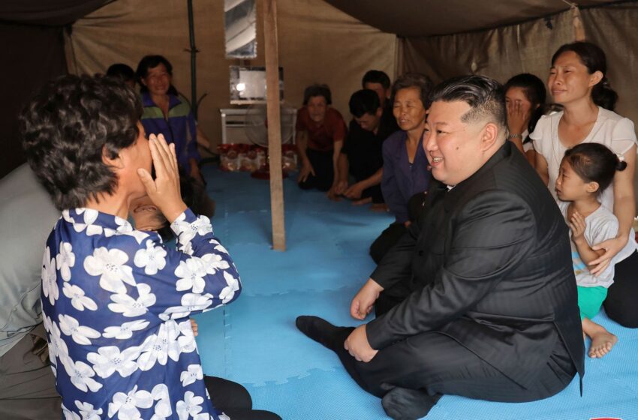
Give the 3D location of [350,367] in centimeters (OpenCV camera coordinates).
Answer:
(13, 64, 217)

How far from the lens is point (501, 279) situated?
182 cm

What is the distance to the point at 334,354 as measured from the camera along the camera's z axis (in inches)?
93.0

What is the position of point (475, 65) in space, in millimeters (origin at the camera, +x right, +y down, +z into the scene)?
(1394, -1287, 4711)

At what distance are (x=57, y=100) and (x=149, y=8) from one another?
5.79 meters

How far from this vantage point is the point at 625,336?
8.14 ft

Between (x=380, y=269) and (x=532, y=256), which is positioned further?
(x=380, y=269)

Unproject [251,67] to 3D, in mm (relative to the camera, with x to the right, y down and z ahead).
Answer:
(-847, -1774, 6598)

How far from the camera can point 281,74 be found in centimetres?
671

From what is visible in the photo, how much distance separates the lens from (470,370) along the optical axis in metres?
1.87

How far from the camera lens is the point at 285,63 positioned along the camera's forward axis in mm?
6703

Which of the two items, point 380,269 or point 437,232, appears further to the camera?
point 380,269

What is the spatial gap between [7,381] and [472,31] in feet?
14.6

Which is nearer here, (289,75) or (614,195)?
(614,195)

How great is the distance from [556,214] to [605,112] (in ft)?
4.44

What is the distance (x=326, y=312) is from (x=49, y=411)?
1.42 metres

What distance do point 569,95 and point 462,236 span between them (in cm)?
151

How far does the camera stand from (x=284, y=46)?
21.8 ft

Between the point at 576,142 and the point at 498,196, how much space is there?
4.75 feet

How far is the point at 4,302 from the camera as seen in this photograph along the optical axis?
1.53 meters

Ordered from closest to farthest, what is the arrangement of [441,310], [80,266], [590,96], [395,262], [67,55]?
[80,266], [441,310], [395,262], [590,96], [67,55]

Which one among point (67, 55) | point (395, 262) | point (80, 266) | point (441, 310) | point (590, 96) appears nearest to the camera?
point (80, 266)

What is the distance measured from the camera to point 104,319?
114cm
